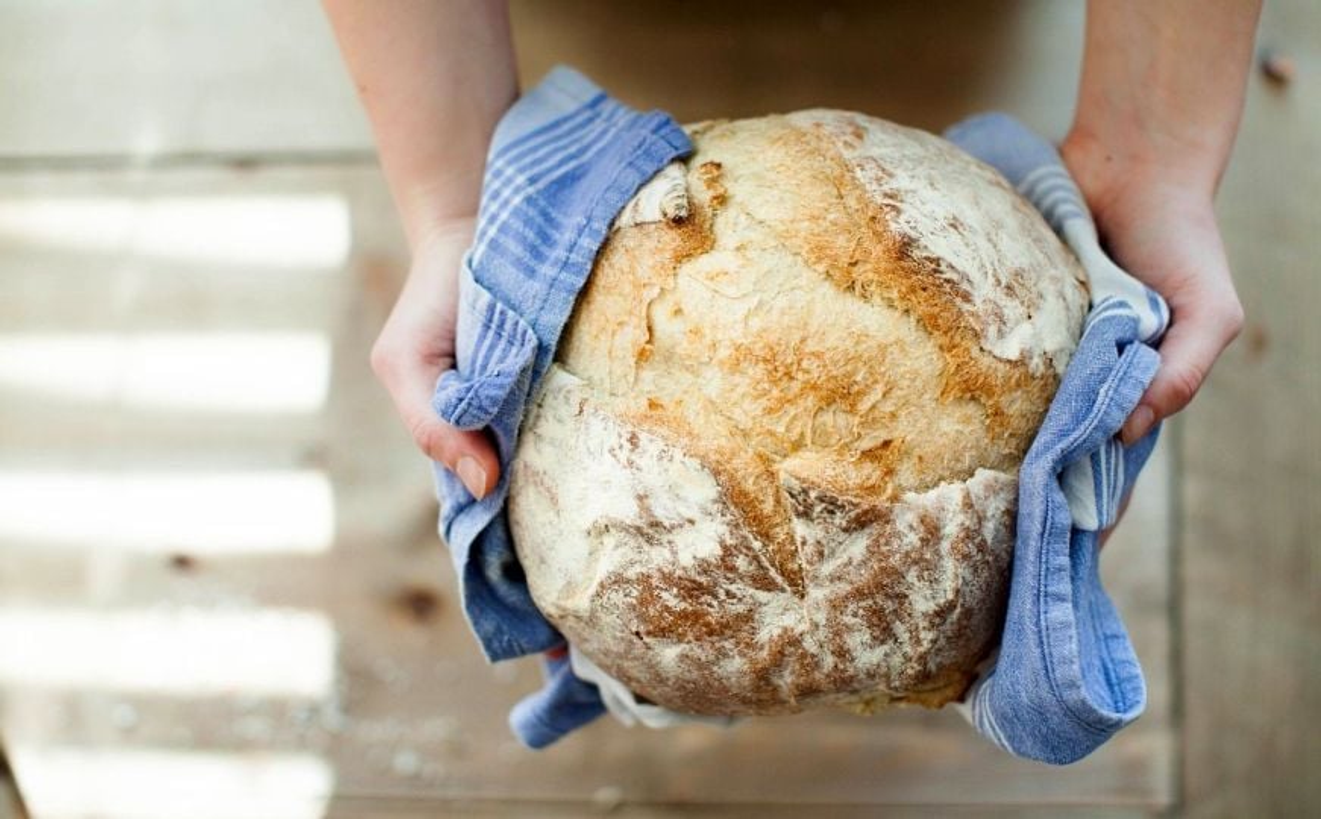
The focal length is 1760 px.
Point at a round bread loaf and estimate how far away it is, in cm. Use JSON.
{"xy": [795, 420], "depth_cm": 71.8}
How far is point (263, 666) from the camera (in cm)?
104.6
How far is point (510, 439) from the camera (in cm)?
75.8
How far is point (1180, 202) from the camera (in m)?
0.84
